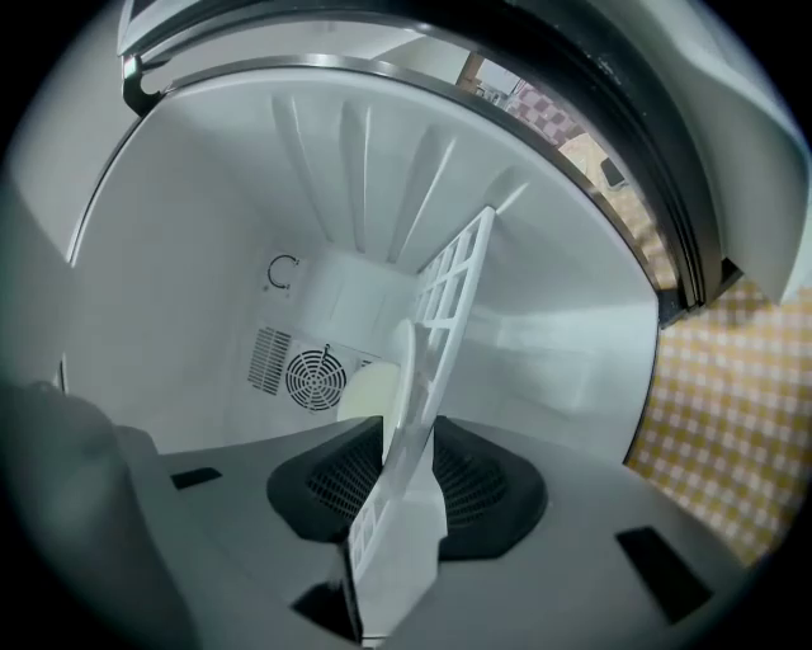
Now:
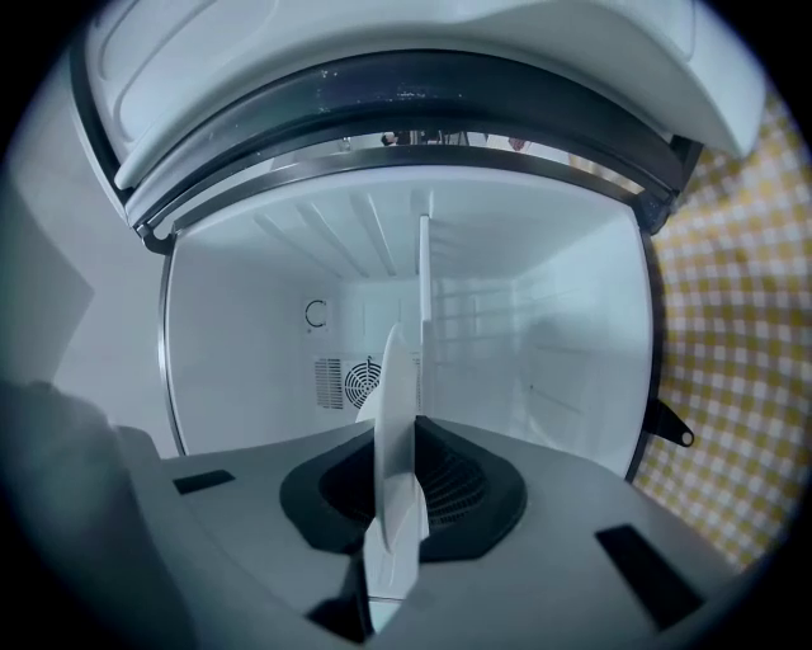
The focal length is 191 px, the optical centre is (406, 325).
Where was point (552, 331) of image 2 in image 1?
[534, 383]
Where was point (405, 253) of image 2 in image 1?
[427, 242]
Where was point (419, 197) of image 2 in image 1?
[505, 181]
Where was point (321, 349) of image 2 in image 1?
[273, 316]
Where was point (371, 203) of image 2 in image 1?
[445, 154]
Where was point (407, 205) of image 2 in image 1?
[488, 182]
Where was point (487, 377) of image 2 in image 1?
[449, 407]
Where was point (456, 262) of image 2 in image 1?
hidden
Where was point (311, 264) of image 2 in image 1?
[305, 206]
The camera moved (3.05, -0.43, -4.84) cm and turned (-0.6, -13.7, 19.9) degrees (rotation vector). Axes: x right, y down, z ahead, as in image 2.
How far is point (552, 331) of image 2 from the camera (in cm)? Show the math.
Match in image 1: (534, 383)
Lens distortion: too large to triangulate
Depth ≈ 20.9 cm
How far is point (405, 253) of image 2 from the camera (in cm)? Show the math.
Match in image 1: (427, 242)
Lens distortion: small
Corrected for the turn = (427, 242) rotated by (0.6, 13.7, -19.9) degrees = (443, 226)
Parallax in x = 443 - 405 = 38 px
Pixels from centre = 443 - 406 = 37 px
Depth = (focal length × move right - pixels from centre × move ahead) / parallax = (191 × 3.05 - 37 × (-4.84)) / 38 = (582.55 - (-179.08)) / 38 = 761.63 / 38 = 20.0 cm
